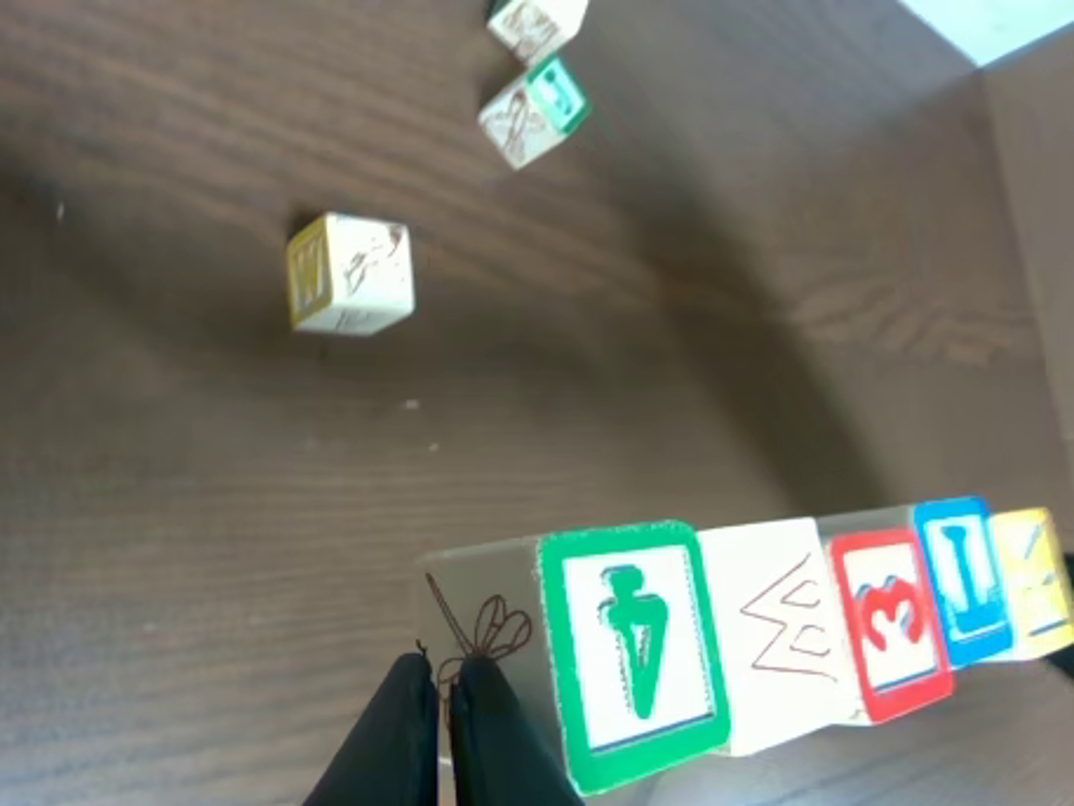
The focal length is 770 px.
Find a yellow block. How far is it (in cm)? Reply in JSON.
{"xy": [1042, 600], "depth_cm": 16.1}
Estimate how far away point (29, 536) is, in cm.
20.1
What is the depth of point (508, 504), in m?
0.305
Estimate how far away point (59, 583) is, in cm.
20.3
